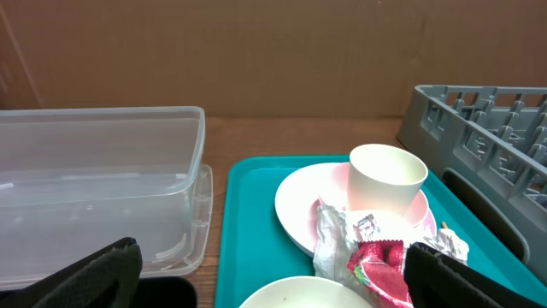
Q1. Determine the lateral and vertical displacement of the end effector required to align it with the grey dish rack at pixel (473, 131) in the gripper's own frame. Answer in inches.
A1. right by 10.3in / down by 2.3in

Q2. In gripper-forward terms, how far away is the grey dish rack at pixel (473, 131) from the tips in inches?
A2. 10.5in

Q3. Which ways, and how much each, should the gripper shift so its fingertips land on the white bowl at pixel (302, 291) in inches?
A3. right by 0.9in / down by 4.7in / forward by 3.1in

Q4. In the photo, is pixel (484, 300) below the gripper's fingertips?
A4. yes

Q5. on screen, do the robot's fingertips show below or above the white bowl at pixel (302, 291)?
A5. above

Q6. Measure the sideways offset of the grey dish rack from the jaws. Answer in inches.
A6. right by 10.3in

